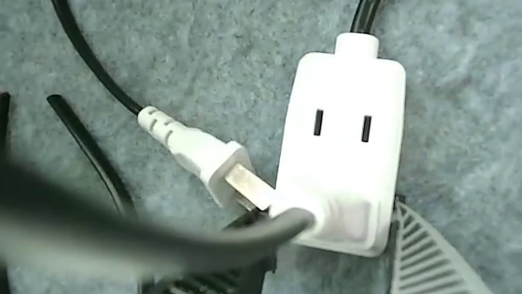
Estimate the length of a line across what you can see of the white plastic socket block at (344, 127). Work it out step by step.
Physical size ≈ 5.6 cm
Edge pixels: (325, 248), (360, 34)
Apparent size = √((360 − 325)² + (248 − 34)²) = 217 px
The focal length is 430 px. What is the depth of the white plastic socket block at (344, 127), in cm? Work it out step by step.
Depth = focal length × physical size / apparent size = 430 × 5.6 / 217 = 11.1 cm
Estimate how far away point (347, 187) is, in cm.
10.6
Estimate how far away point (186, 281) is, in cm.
9.5
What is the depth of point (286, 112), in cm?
13.3
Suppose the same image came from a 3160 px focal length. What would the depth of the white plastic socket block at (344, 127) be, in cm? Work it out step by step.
Depth = focal length × physical size / apparent size = 3160 × 5.6 / 217 = 81.5 cm
